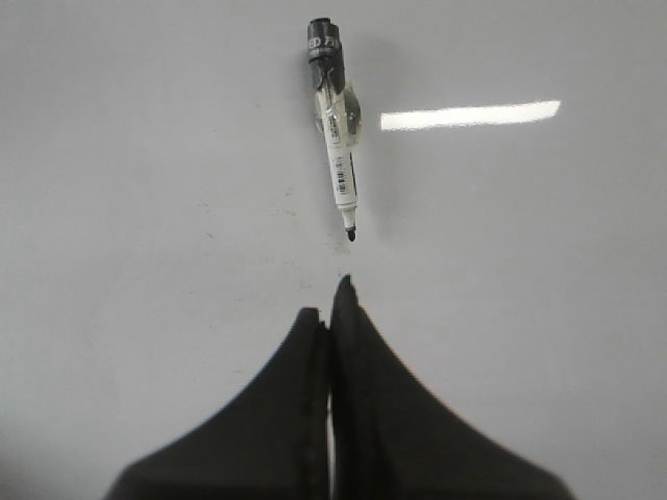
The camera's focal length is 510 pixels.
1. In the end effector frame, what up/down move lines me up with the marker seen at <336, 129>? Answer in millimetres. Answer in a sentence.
From the hand camera's perspective, the marker seen at <336, 129> is offset from the gripper centerline by 18mm up.
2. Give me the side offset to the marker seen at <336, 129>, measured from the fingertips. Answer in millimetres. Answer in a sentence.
The TCP must translate sideways to align with the marker seen at <336, 129>, by 4mm right.
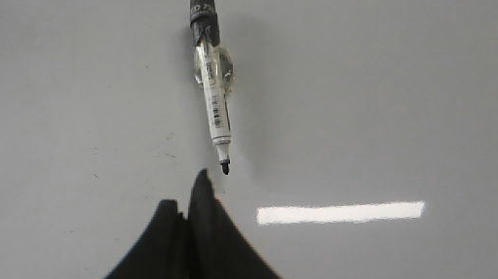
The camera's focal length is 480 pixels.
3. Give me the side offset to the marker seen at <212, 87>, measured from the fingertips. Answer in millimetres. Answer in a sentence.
The TCP must translate sideways to align with the marker seen at <212, 87>, by 19mm right.
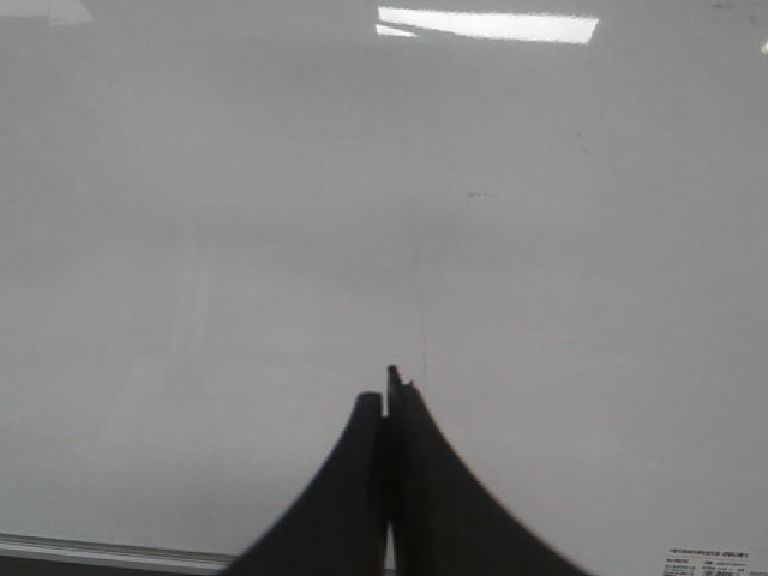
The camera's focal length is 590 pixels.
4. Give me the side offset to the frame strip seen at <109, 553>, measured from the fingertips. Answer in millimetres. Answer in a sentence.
The TCP must translate sideways to align with the frame strip seen at <109, 553>, by 176mm left.
